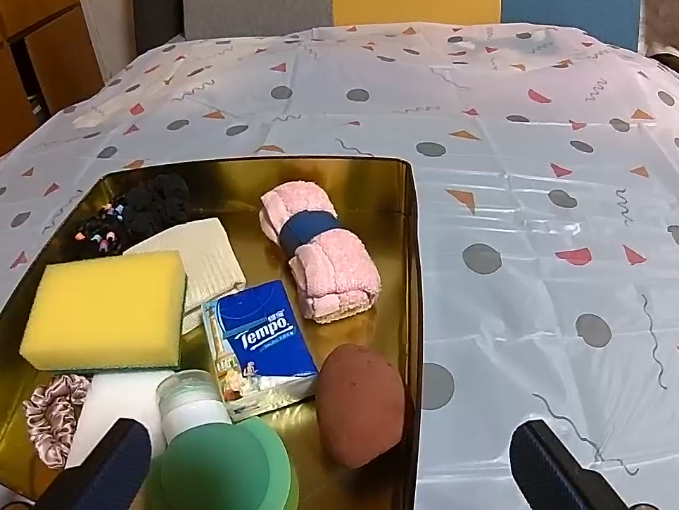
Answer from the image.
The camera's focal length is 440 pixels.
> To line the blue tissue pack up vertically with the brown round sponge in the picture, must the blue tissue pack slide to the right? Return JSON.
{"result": "yes"}
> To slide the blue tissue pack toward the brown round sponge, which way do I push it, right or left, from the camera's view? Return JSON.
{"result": "right"}
